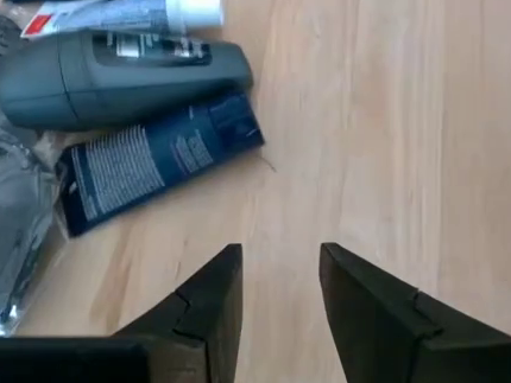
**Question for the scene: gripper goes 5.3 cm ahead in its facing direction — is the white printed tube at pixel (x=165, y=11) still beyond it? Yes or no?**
Yes

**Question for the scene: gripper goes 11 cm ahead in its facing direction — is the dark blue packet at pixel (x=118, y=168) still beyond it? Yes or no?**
No

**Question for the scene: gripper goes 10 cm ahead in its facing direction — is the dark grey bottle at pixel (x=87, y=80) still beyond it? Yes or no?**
No

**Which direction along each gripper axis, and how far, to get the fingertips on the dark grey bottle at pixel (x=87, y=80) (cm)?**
Left 7.5 cm / up 4.4 cm / forward 6.7 cm

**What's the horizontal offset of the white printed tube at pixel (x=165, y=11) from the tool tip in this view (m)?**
Left 0.050 m

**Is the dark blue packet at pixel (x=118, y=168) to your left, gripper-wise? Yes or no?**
Yes

